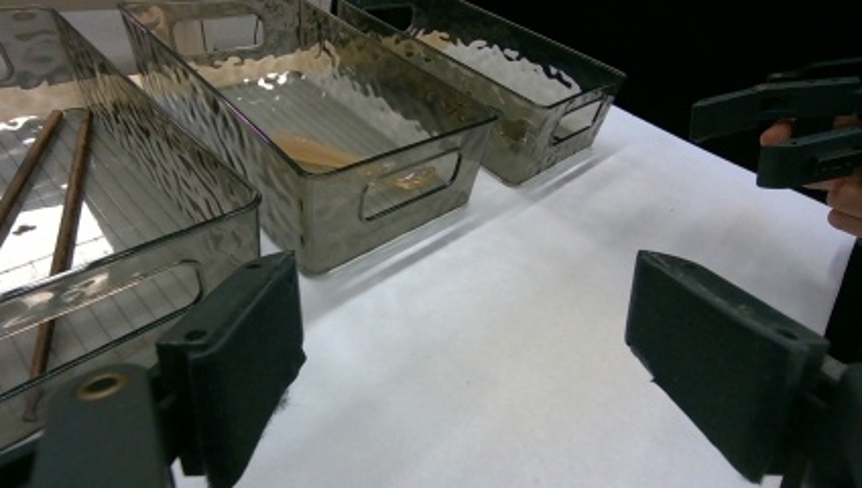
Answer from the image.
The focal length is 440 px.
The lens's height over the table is 20.9 cm.
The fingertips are 12.9 cm off the table.
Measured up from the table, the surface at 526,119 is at 6.2 cm.
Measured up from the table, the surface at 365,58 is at 6.0 cm.
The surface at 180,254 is 6.9 cm above the table.
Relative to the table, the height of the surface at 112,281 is 6.9 cm.
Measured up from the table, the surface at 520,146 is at 3.9 cm.
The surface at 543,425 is 0.0 cm above the table.
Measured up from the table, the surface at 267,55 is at 2.5 cm.
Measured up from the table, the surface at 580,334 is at 0.0 cm.
